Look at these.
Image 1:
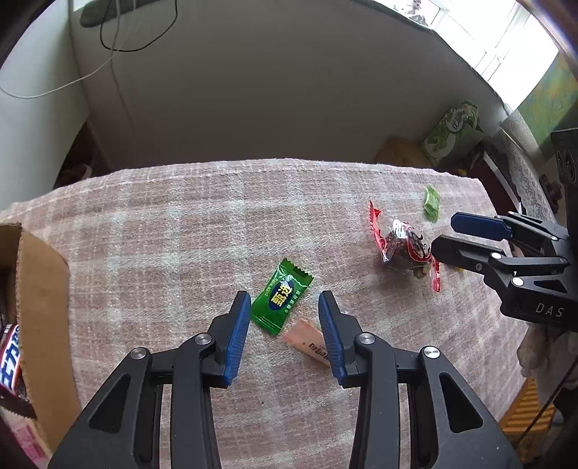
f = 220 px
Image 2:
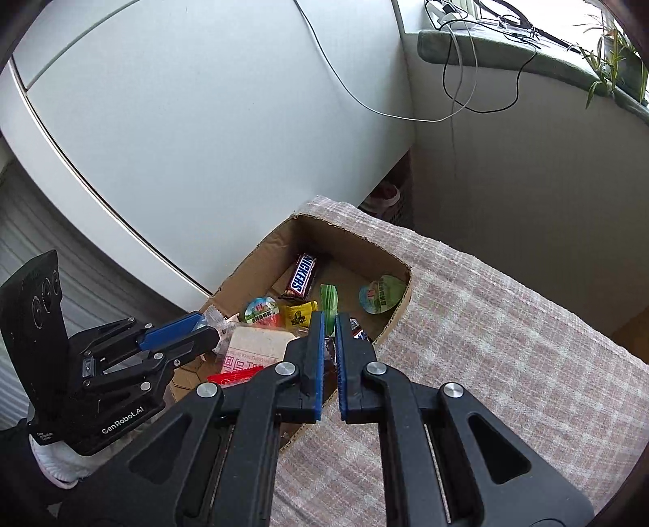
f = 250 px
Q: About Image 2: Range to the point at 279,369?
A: approximately 80 millimetres
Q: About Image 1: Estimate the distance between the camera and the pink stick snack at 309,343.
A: approximately 130 millimetres
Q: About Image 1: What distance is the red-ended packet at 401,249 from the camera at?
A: approximately 153 millimetres
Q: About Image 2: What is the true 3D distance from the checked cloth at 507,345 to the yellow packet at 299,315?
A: approximately 231 millimetres
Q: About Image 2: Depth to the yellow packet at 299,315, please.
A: approximately 269 millimetres
